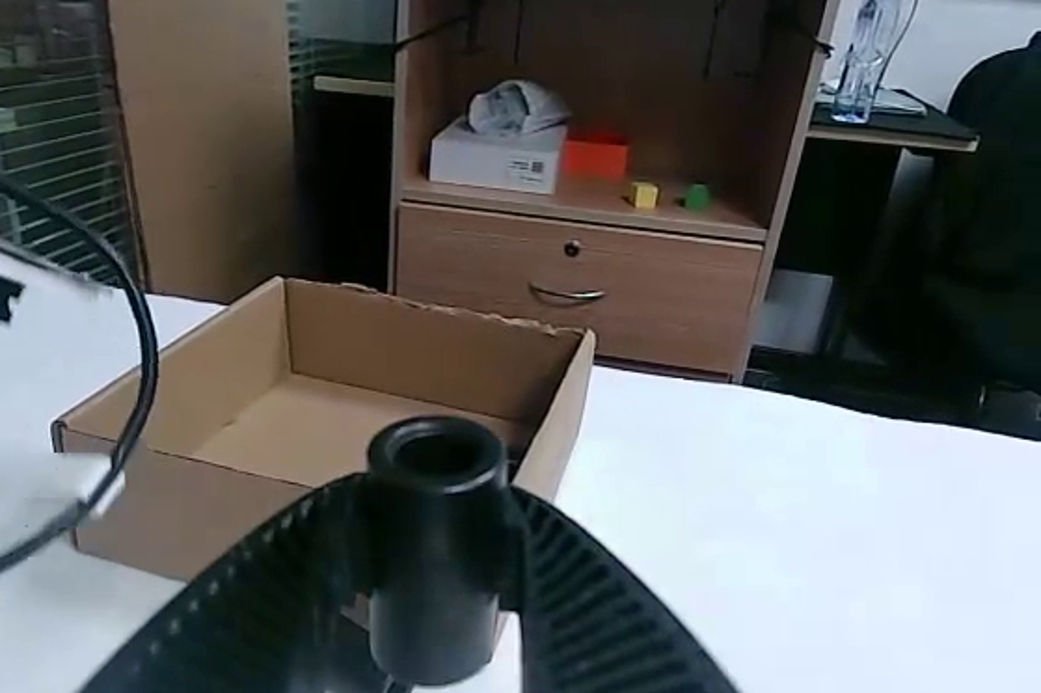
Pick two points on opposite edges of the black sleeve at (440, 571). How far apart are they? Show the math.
True size ~ 4.7 cm
Edge pixels: (439, 686), (443, 416)
Apparent size = sqrt((443 - 439)**2 + (686 - 416)**2) = 270 px
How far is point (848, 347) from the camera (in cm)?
215.6
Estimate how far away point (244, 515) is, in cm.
30.4
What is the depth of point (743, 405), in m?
0.515
